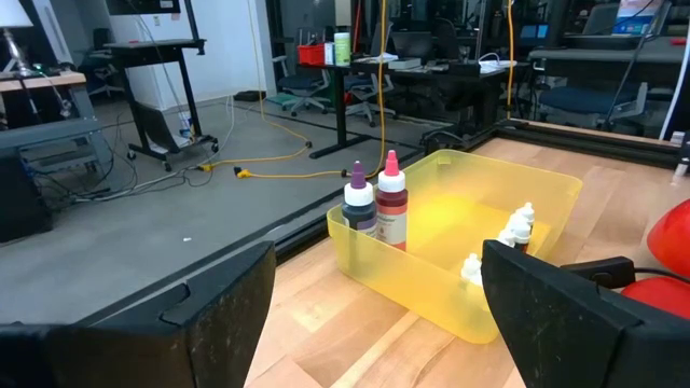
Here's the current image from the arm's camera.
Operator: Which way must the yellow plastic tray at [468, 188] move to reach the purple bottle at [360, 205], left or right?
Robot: left
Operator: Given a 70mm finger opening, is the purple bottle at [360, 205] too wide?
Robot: nope
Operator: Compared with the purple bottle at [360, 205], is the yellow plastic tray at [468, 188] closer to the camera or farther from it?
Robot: farther
